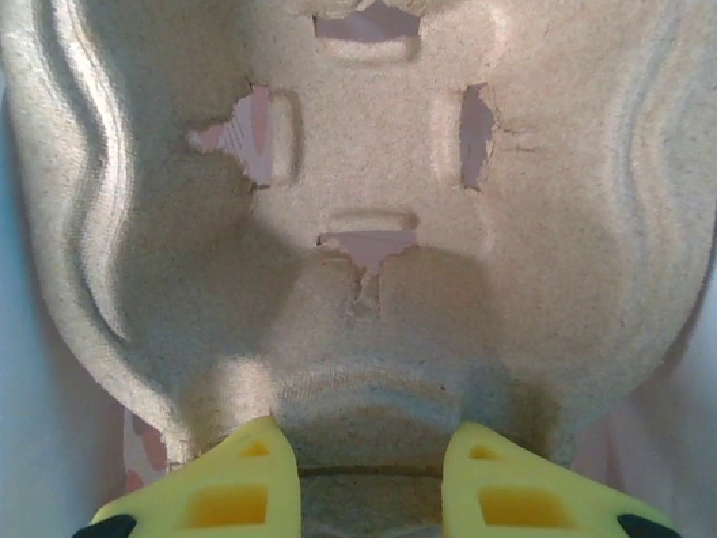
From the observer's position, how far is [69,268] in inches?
3.35

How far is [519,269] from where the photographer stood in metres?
0.101

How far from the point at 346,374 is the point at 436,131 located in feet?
0.171

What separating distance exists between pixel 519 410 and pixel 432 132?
56 millimetres

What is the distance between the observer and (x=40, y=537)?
0.325ft

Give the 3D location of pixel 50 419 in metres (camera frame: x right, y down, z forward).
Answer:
(-0.057, 0.028, 0.098)

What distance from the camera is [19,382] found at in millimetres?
90

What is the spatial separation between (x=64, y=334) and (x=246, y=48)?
61 mm

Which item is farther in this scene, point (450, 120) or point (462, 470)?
point (450, 120)

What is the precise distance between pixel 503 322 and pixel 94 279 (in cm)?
7.2

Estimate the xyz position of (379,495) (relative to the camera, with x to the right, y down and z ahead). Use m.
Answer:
(0.004, 0.037, 0.089)

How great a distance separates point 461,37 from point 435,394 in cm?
6.5

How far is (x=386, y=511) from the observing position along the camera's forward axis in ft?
0.289

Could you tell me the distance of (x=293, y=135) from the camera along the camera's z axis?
10.8 centimetres

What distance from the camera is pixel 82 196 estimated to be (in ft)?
0.270

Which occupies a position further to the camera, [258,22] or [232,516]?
[258,22]

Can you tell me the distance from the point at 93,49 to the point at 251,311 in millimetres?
51

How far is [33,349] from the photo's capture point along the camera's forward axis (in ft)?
0.298

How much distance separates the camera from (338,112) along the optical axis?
4.20 inches

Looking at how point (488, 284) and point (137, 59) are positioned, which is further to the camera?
point (488, 284)

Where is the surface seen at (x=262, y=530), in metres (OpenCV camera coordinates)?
(-0.011, 0.030, 0.061)
